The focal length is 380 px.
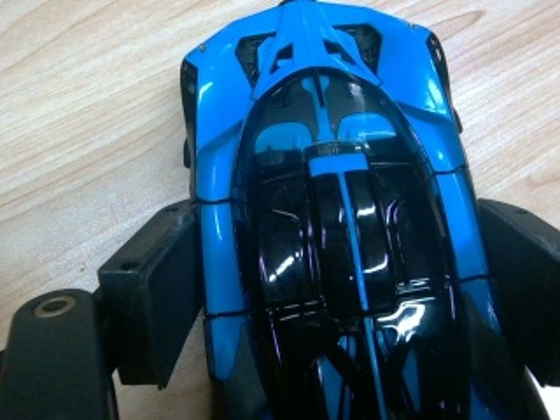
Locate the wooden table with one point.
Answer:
[46, 105]

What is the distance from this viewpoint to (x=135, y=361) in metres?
0.068

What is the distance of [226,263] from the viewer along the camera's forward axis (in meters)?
0.080

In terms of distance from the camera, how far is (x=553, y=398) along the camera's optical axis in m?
0.080

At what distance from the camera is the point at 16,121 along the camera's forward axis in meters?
0.124

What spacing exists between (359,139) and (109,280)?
5.5 cm

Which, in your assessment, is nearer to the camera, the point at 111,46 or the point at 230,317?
the point at 230,317

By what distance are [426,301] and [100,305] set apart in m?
0.059

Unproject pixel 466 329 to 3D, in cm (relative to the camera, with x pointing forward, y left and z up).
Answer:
(7.1, -3.6, -2.3)

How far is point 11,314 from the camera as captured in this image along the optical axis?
10.7 centimetres

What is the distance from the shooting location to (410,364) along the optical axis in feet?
0.227

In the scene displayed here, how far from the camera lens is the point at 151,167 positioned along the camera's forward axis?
0.116 m

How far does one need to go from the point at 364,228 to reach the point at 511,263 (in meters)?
0.031

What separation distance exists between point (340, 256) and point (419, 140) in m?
0.032

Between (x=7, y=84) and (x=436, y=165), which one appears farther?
(x=7, y=84)

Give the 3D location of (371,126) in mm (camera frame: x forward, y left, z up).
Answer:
(81, -20, 18)

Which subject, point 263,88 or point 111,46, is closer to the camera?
point 263,88

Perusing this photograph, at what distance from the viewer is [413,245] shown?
0.075 meters
